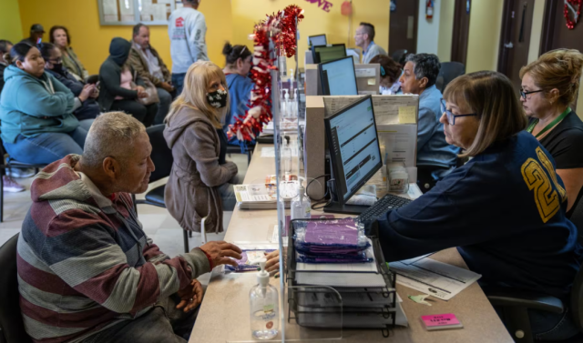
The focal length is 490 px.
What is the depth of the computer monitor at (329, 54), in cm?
512.5
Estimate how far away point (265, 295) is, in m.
1.223
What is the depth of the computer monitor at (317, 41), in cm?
660.9
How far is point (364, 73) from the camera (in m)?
3.678
